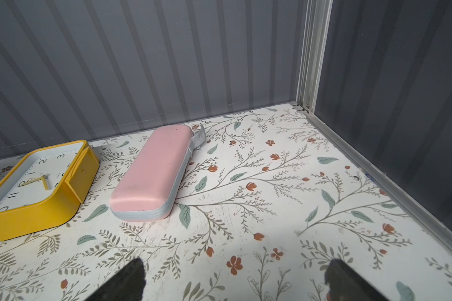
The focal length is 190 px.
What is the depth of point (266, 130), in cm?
40.1
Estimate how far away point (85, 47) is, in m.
0.343
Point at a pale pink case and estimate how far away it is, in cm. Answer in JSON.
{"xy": [143, 195], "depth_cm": 22.4}
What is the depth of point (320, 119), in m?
0.469
